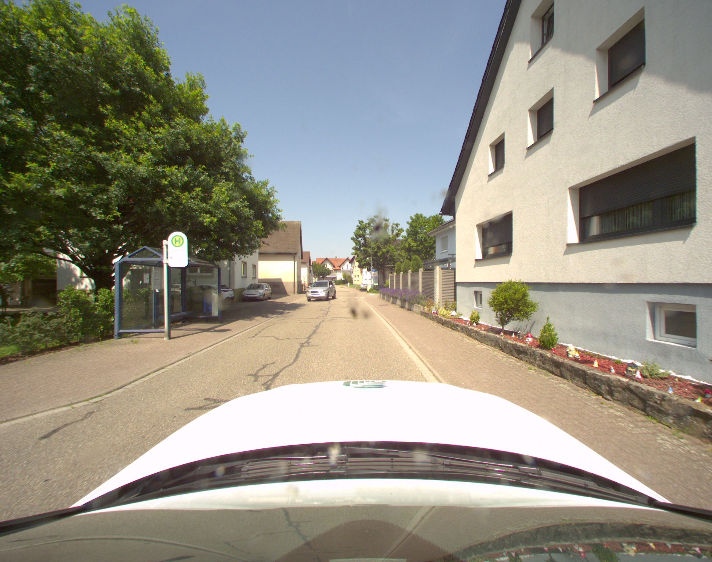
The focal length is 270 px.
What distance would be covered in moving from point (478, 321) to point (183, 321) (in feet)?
34.9

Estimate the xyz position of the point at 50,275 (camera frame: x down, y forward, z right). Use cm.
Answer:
(-31, 2282, -2658)

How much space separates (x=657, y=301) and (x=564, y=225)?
2249 millimetres

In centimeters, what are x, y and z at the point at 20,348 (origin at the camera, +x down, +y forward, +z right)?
(153, 600, -766)

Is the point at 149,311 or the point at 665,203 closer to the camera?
the point at 665,203

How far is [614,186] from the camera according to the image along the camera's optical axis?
495cm

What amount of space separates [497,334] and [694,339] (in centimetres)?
313

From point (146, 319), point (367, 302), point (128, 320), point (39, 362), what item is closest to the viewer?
point (39, 362)

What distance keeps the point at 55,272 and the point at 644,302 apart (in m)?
37.3

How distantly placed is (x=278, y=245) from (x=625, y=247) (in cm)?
3433

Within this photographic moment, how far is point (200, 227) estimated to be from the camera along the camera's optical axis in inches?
414

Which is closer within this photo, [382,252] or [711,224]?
[711,224]

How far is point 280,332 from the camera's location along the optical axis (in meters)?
8.57

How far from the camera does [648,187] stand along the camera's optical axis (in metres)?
4.42

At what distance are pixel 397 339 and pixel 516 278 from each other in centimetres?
364

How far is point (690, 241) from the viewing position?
371 cm

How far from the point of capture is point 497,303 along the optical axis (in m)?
6.28

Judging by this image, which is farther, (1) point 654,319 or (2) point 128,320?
(2) point 128,320

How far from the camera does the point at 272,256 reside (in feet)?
112

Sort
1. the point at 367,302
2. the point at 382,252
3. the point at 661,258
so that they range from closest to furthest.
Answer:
1. the point at 661,258
2. the point at 367,302
3. the point at 382,252

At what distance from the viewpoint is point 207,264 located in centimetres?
973

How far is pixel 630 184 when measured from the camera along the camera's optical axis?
15.4ft

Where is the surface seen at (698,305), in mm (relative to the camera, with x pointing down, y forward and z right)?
(355, 3623, 4590)
